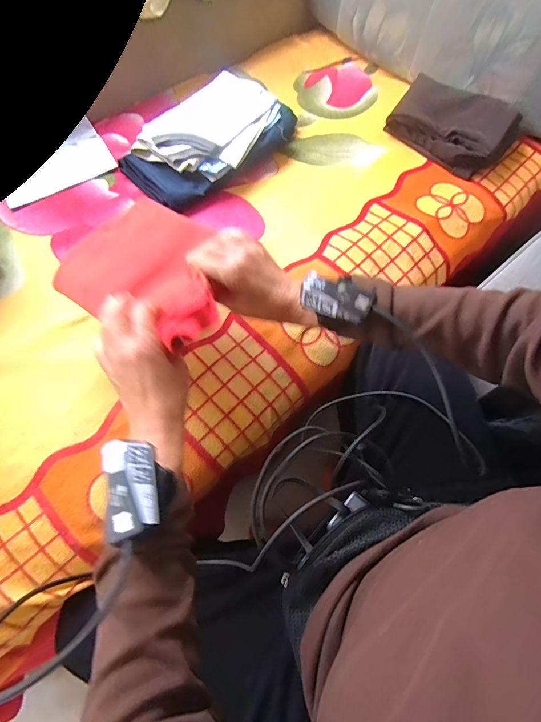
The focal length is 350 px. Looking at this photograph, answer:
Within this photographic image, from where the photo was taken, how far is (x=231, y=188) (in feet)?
2.223

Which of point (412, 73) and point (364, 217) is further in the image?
point (412, 73)

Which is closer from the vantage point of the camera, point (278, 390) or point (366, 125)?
point (278, 390)

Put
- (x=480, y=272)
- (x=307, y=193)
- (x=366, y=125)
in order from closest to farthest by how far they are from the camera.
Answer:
(x=307, y=193), (x=366, y=125), (x=480, y=272)

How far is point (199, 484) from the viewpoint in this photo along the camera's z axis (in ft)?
1.529

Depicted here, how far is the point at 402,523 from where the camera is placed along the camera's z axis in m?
0.352

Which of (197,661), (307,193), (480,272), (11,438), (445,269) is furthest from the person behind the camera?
(480,272)

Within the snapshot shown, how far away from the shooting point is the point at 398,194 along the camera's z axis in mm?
676

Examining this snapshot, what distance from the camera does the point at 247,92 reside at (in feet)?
2.338

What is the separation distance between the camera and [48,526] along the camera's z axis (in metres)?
0.422

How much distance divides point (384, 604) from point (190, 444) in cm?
29.9

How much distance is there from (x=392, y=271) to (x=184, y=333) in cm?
42.0

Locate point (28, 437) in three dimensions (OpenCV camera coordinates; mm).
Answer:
(-324, 103, 466)

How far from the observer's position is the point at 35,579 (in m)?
0.406

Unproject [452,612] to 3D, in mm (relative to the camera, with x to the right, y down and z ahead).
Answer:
(99, 137, 190)

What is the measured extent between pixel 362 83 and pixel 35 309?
90.6 centimetres

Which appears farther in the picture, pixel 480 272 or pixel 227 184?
pixel 480 272

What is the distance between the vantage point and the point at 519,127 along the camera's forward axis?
0.722 meters

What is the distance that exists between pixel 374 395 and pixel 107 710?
0.425 meters

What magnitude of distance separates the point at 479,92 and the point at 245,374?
32.17 inches

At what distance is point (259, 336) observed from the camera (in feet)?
1.727

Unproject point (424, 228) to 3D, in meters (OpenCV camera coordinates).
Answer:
(0.274, -0.235, 0.618)

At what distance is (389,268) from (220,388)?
351 mm
